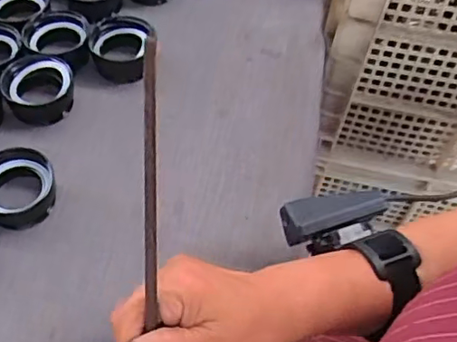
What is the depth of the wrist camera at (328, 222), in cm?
40.5
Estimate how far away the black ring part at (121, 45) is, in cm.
57.4
